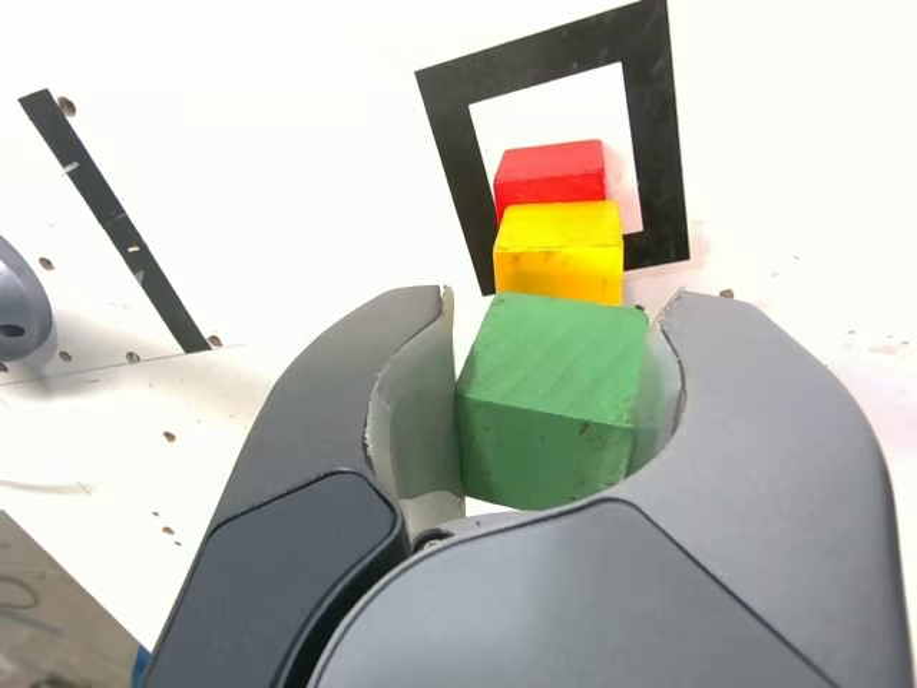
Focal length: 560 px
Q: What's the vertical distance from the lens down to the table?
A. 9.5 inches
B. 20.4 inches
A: A
